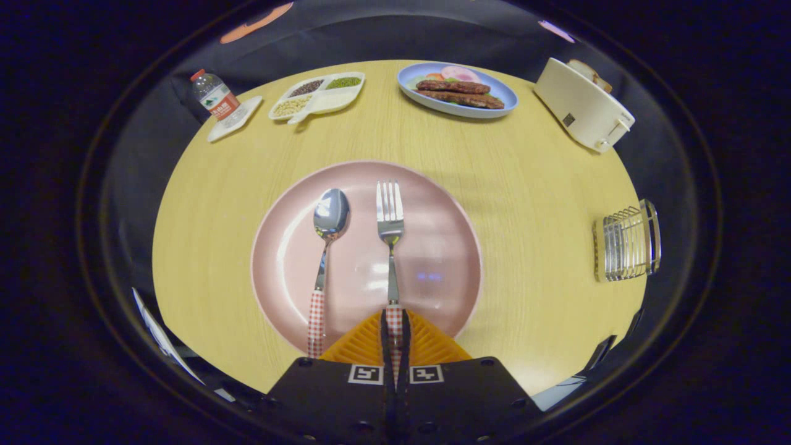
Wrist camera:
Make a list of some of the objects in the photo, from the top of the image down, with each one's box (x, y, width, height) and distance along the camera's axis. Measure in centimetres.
1. white divided tray: [269, 72, 96, 52], 22.6 cm
2. grilled meat: [417, 80, 74, 15], 20.9 cm
3. grilled meat: [416, 90, 88, 19], 20.6 cm
4. pink plate: [251, 161, 231, 191], 16.9 cm
5. silver spoon: [308, 189, 42, 169], 17.2 cm

